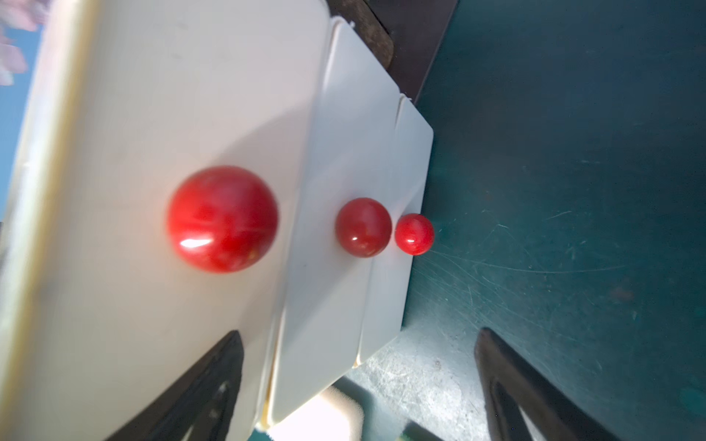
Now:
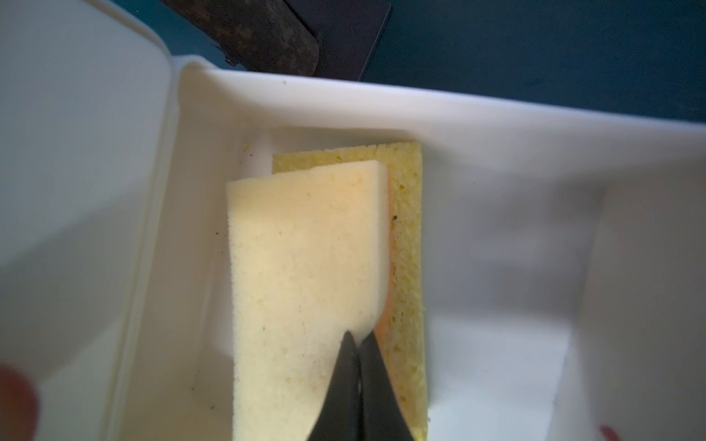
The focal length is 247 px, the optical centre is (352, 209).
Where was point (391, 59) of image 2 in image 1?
[464, 38]
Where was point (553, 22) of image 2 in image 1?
out of view
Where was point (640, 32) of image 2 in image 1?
out of view
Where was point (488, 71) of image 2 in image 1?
[570, 27]
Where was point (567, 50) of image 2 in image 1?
out of view
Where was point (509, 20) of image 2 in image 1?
out of view
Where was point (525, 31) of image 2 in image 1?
out of view
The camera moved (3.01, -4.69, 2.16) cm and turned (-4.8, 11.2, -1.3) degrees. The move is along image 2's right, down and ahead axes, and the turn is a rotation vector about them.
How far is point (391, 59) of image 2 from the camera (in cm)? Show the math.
Same point in image 1: (464, 38)
Lens distortion: small, but non-square pixels can throw off triangulation
Depth by eye ≈ 21.9 cm
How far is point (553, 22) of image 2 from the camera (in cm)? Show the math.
Same point in image 1: out of view, so can't triangulate
Depth by eye ≈ 17.3 cm
